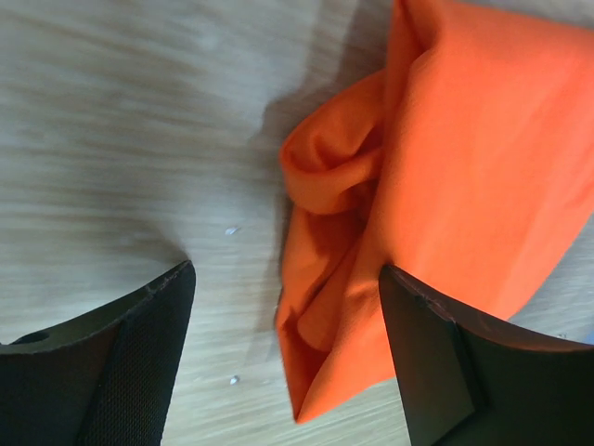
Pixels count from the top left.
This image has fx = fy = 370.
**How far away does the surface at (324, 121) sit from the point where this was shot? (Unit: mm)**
127 mm

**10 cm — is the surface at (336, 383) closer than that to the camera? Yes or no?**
no

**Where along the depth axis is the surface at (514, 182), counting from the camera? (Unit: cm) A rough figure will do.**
17 cm

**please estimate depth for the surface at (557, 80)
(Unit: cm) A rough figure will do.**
15 cm

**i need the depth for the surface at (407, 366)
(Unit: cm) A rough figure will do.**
11 cm

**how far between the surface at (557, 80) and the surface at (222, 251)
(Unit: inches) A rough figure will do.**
6 in

